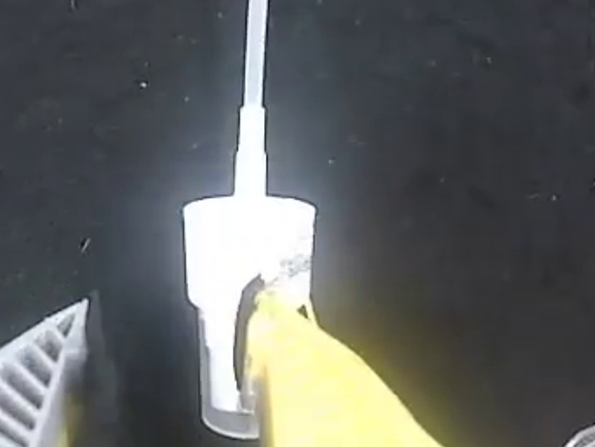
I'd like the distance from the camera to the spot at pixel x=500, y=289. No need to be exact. about 7 in
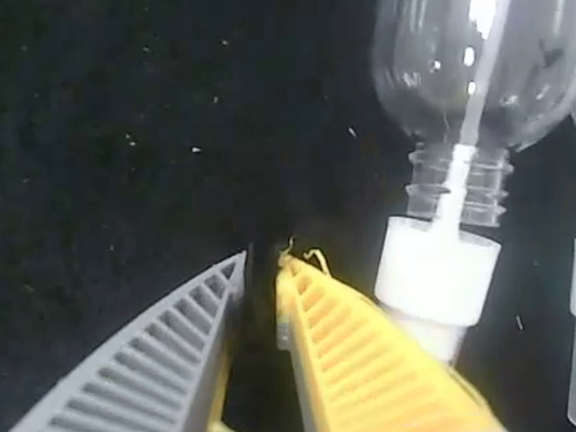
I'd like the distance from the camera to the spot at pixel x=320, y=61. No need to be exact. about 6 in
